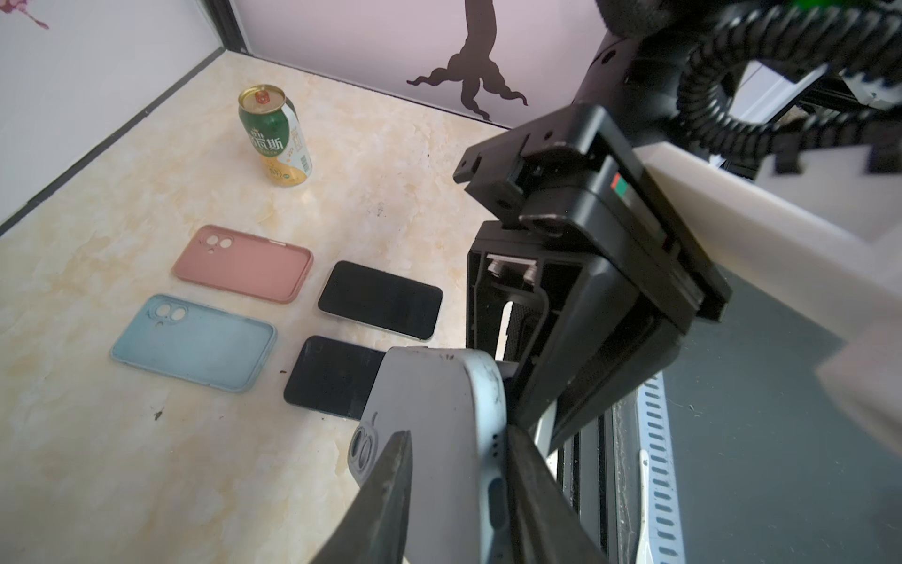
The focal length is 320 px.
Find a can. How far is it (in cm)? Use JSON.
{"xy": [268, 114], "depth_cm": 38.7}
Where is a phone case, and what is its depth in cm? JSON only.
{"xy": [183, 339], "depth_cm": 35.0}
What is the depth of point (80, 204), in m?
0.416
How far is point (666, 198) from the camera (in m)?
0.092
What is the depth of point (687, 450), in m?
0.365
